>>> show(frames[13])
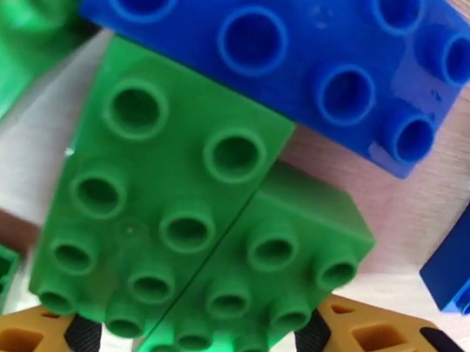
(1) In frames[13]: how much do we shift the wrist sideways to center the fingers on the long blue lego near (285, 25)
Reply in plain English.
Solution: Probably 0.010m right.
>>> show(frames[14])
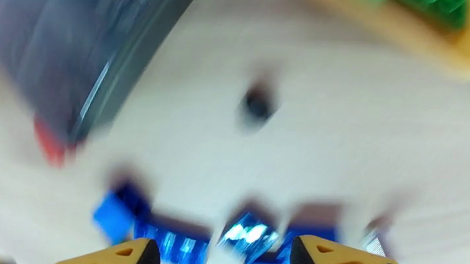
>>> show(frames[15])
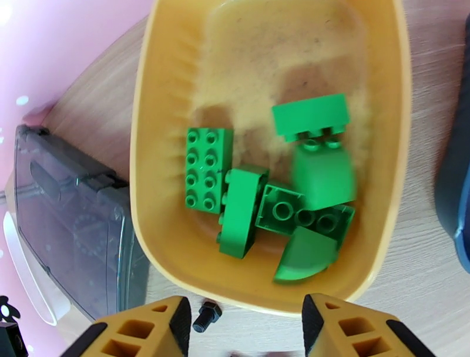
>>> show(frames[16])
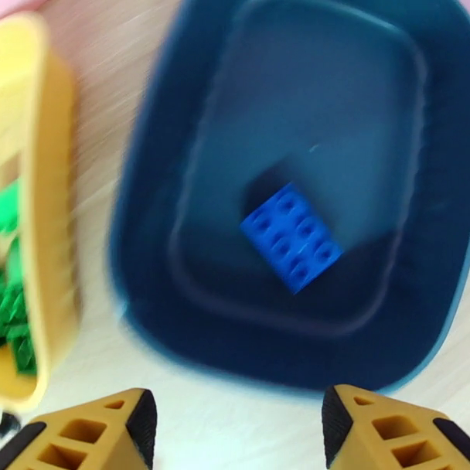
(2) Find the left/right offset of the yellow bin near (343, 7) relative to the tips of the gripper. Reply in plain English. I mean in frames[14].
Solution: Should be 0.080m right.
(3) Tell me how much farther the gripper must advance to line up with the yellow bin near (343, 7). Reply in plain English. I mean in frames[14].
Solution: About 0.119m, forward only.
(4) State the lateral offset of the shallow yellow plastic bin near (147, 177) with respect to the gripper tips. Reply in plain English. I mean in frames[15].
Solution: Maybe 0.069m left.
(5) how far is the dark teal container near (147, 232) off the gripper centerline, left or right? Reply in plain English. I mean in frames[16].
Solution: 0.045m left to line up with the dark teal container near (147, 232).
